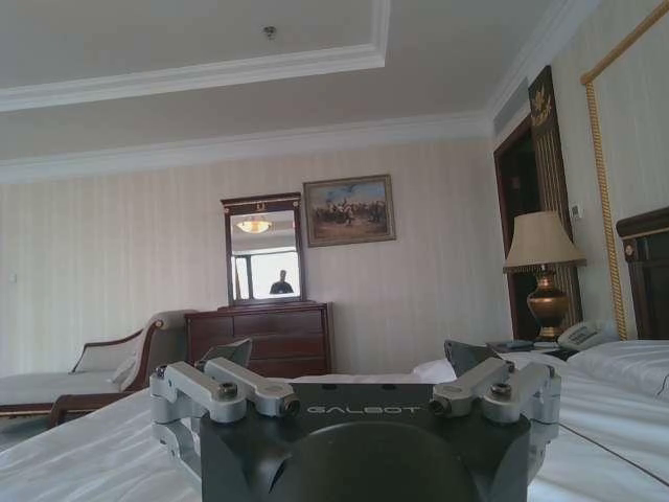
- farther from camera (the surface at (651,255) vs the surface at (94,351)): the surface at (94,351)
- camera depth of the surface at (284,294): 11.9 feet
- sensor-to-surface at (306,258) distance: 12.0 feet
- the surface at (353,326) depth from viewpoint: 11.7 feet
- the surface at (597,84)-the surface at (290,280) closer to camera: the surface at (597,84)
